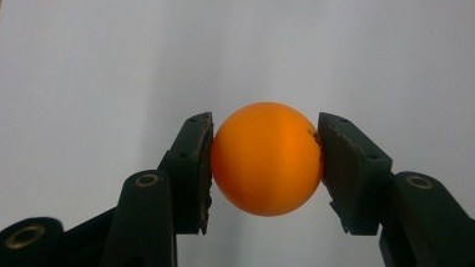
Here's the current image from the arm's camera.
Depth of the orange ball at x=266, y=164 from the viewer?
7.3 cm
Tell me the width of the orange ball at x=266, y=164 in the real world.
3.3 cm
